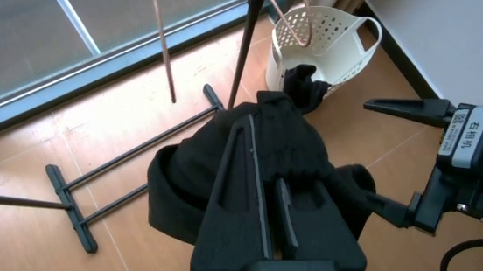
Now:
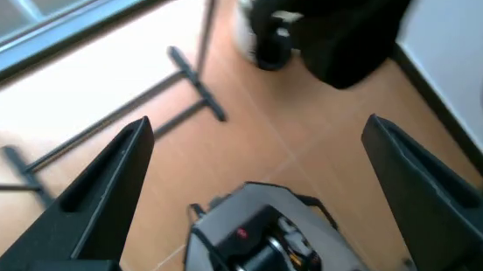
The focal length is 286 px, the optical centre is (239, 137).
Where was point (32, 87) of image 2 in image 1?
[80, 114]
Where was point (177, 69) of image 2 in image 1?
[211, 106]
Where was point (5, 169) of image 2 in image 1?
[47, 186]
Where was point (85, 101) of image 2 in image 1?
[123, 130]
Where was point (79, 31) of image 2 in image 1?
[126, 66]
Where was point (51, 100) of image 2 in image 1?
[94, 127]
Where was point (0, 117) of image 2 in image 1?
[49, 138]
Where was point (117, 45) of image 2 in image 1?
[159, 80]
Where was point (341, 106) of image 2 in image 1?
[372, 152]
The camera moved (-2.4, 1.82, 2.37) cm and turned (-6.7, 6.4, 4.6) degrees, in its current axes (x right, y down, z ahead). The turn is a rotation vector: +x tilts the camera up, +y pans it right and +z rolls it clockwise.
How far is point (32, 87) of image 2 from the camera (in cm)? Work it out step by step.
Same point in image 1: (80, 114)
Lens distortion: small
Without the rotation = (80, 114) rotated by (6.7, -6.4, -4.6) degrees = (30, 92)
Shift in y = 92 − 87 = 5 px, too small to triangulate
Estimated depth ≈ 115.5 cm
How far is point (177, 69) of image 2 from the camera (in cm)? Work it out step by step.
Same point in image 1: (211, 106)
Lens distortion: small
Without the rotation = (211, 106) rotated by (6.7, -6.4, -4.6) degrees = (173, 74)
Shift in y = 74 − 69 = 5 px, too small to triangulate
Estimated depth ≈ 129.7 cm
